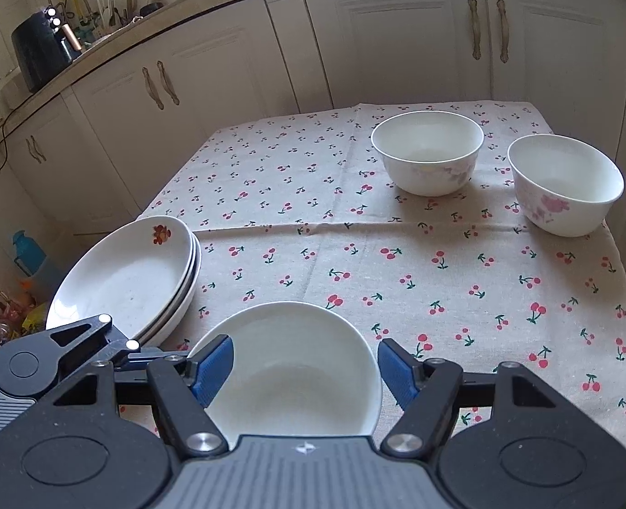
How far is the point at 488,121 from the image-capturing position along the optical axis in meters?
0.397

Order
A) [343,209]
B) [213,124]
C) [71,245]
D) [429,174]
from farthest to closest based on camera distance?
[71,245] > [213,124] > [343,209] > [429,174]

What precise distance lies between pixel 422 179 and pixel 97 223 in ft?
5.092

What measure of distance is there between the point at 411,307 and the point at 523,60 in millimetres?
675

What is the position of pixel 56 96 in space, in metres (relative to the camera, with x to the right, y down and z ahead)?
(-0.917, -0.579, 0.868)

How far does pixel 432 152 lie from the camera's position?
34.5cm

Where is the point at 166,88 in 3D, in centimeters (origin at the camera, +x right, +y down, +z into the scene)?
(-40.7, -47.0, 81.0)

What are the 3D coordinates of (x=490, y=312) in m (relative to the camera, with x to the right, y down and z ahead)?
(0.125, 0.039, 0.213)

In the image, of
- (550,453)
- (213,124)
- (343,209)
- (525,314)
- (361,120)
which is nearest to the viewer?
(550,453)

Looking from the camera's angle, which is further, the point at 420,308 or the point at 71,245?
the point at 71,245

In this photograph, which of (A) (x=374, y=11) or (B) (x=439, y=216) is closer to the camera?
(B) (x=439, y=216)

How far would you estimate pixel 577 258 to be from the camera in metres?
0.217

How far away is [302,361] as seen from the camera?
0.164m

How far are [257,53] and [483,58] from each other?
1.698ft

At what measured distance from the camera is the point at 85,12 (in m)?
1.016

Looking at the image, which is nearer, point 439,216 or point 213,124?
point 439,216

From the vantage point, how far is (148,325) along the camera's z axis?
0.748ft

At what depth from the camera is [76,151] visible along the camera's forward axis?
1.056 metres

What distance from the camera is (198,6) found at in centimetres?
58.8

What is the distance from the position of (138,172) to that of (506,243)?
1169mm

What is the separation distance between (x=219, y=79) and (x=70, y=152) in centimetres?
78.2

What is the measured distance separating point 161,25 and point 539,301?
0.903m

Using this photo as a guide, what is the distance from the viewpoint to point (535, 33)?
487 millimetres
